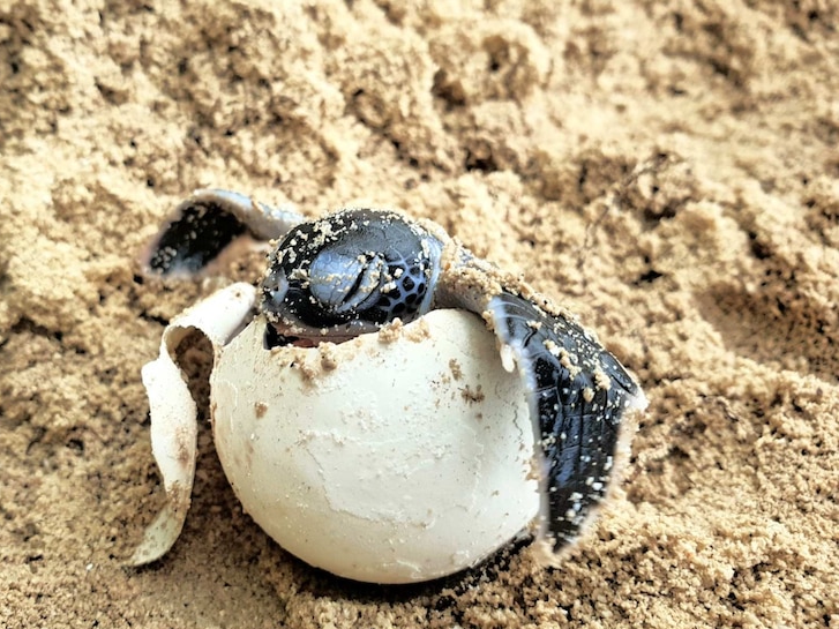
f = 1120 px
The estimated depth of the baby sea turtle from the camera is 14 cm.
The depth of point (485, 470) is 14 cm.
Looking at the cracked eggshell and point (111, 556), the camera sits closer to the cracked eggshell.
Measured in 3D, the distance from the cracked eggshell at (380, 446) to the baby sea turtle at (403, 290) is 2 cm.
